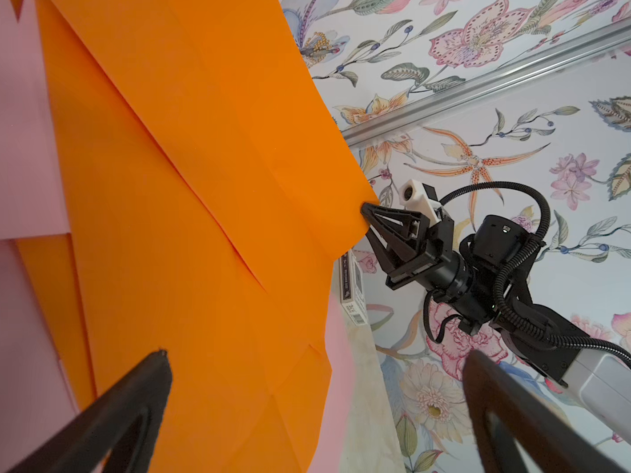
The fingertips would come level with the orange sheet at pixel 174,292 after a forward move of 1.9 in.
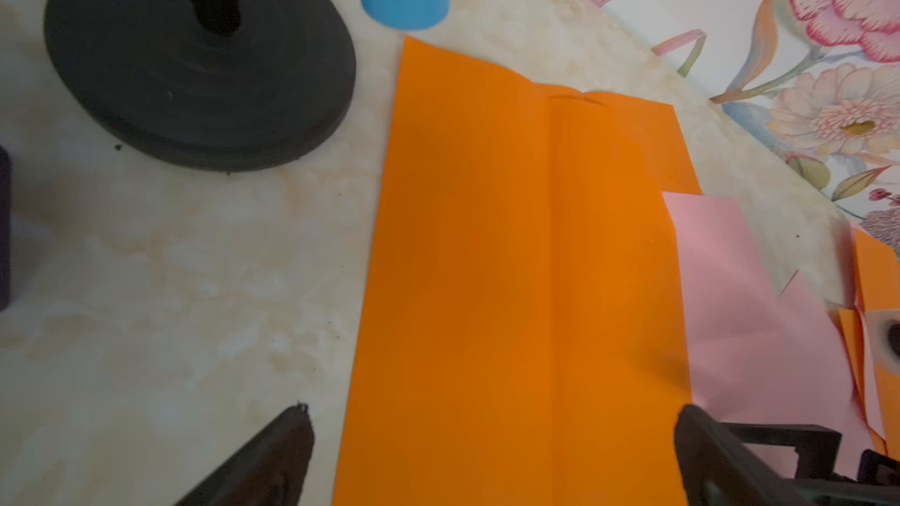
The fingertips would come level with the orange sheet at pixel 519,393 after a forward move of 2.5 in.
